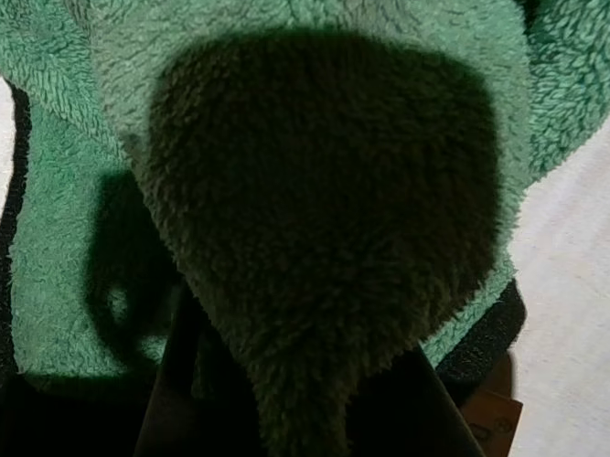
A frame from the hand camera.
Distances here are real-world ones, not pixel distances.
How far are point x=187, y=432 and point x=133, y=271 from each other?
About 0.061 m, straight-line.
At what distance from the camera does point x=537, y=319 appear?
0.153 m from the camera.
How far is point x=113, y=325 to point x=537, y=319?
Straight line: 0.104 m.
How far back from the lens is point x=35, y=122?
About 0.126 m.
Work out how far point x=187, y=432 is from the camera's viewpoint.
The camera is 0.078 m from point x=187, y=432.
